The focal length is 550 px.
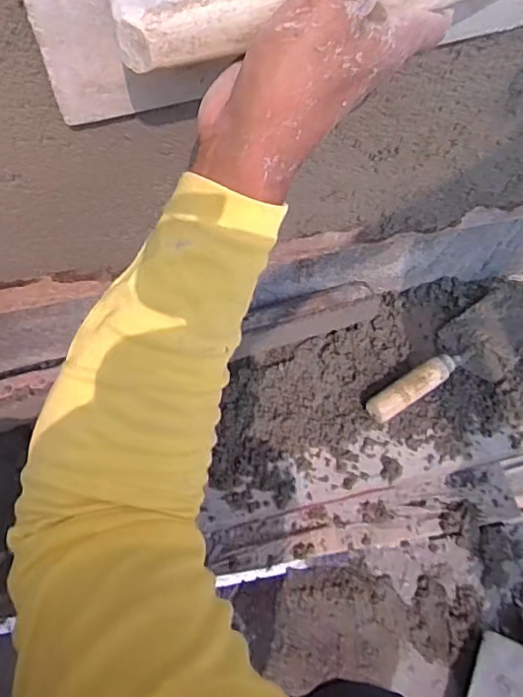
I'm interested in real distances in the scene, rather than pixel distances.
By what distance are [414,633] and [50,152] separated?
65.6cm

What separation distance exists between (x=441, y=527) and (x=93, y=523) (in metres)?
0.556

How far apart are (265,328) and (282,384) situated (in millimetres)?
79

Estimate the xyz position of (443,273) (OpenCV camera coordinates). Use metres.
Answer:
(0.262, -0.114, 0.822)

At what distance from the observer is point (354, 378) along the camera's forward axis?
0.750m

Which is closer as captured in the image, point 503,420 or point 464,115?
point 464,115

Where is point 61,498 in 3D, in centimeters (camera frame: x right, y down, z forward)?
(-11.3, 8.2, 31.9)

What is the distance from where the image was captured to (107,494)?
12.45 inches

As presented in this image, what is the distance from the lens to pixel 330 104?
0.820 ft

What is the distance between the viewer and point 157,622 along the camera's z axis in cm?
26.8

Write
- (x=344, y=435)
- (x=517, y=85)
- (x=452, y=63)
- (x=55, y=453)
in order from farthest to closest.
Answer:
(x=344, y=435) > (x=517, y=85) > (x=452, y=63) > (x=55, y=453)

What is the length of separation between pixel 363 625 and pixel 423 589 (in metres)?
0.085

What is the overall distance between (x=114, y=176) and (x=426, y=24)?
24.2 centimetres

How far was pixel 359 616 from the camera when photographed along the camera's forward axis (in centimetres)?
70.7

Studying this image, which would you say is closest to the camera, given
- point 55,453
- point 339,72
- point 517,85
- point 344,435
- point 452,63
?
point 339,72

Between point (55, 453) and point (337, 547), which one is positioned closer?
point (55, 453)

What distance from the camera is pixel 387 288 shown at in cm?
80.6

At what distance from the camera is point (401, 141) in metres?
0.463

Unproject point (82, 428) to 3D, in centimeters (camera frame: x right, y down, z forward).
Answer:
(-10.1, 4.3, 31.2)

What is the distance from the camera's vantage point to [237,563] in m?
0.727

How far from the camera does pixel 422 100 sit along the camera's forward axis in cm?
42.5

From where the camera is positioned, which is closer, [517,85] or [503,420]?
[517,85]

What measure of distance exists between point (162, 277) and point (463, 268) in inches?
25.25
